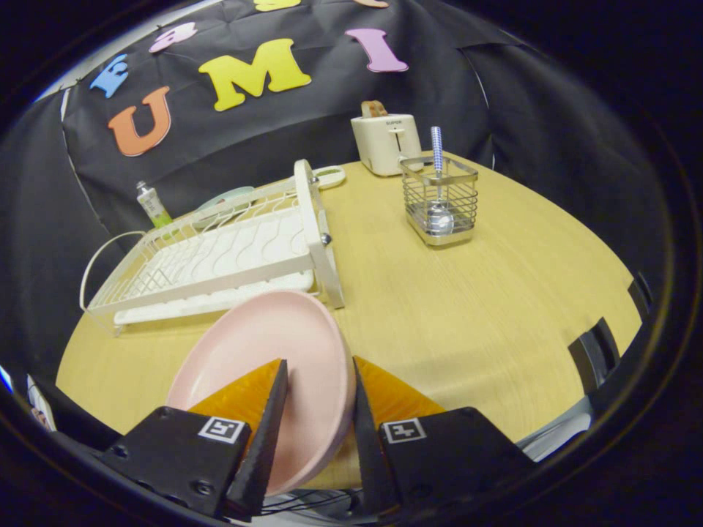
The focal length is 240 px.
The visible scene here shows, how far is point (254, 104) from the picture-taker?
0.56 meters

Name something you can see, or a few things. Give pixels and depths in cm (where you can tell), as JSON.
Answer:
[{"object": "square metal wire basket", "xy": [440, 197]}, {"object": "cream toaster", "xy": [385, 142], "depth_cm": 44.9}, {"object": "white wire dish rack", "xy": [213, 256]}, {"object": "pale wooden table", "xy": [469, 315], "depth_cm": 19.7}]

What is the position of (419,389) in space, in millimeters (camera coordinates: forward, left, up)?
(143, -53, -104)

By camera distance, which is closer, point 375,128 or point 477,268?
point 477,268

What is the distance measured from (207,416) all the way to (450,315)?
20.4 centimetres

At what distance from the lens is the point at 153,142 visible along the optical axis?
50.8 centimetres

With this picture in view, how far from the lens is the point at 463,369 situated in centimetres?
15.1

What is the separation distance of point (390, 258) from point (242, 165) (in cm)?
69.9

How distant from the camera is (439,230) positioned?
0.28 m

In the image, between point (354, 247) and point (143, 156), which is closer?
point (354, 247)

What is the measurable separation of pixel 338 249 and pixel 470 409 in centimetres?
27.2

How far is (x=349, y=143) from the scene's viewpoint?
0.72m

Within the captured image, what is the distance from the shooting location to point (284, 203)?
512 mm

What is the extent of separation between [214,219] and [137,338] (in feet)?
1.14

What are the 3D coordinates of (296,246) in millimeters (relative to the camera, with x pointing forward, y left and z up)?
(331, 77, 29)

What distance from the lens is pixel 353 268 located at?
27.6cm

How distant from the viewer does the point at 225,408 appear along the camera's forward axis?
0.07 metres

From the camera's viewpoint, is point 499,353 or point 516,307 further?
point 516,307
